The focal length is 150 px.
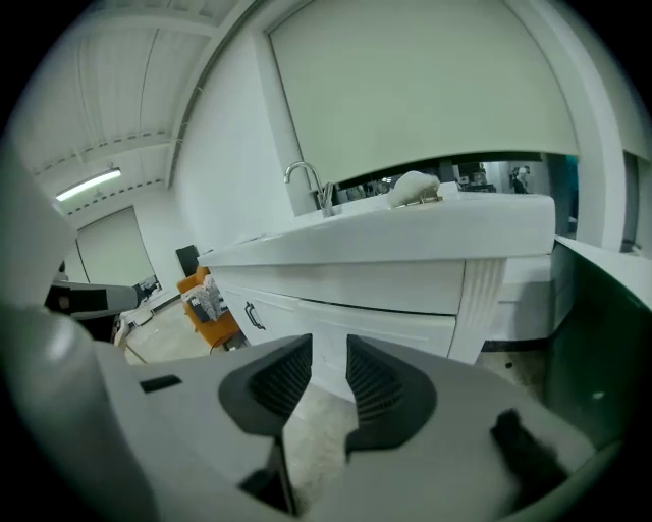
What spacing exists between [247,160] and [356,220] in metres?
1.16

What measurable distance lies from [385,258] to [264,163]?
39.83 inches

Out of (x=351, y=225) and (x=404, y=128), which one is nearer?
(x=351, y=225)

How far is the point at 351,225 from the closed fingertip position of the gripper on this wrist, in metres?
0.11

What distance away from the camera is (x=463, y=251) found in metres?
0.11

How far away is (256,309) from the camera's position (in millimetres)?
510

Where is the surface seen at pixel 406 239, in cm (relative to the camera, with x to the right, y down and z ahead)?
(7.2, -2.0, 13.2)

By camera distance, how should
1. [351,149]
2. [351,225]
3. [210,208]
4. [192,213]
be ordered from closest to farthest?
[351,225], [351,149], [210,208], [192,213]

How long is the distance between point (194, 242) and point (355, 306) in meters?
3.69

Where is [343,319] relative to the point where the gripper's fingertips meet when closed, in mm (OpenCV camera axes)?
(35, 57, 170)

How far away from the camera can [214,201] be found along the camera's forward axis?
4.563ft

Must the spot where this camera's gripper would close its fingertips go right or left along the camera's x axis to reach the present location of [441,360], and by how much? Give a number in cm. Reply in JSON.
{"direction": "right", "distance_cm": 6.6}

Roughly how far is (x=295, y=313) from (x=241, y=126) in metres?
1.29

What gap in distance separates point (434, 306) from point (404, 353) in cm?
14.0

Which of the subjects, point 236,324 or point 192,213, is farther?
point 192,213

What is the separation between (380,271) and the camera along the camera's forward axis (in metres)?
0.20

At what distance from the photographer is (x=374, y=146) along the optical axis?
0.65m

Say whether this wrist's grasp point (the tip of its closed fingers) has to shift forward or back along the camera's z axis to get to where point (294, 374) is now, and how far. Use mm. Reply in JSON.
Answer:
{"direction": "back", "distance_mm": 24}

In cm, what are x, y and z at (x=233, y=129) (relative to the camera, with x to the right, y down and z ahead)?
(-72.3, -100.0, 85.3)

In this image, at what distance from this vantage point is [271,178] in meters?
0.84

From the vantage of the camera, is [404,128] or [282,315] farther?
[404,128]

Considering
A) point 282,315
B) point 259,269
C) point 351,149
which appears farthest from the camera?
point 351,149

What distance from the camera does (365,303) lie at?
23.8cm

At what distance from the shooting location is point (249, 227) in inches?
46.09

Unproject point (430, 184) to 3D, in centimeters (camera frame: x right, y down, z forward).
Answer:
(27.8, -21.0, 35.1)

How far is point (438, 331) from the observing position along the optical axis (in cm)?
18.3

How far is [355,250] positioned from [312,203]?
0.91 metres
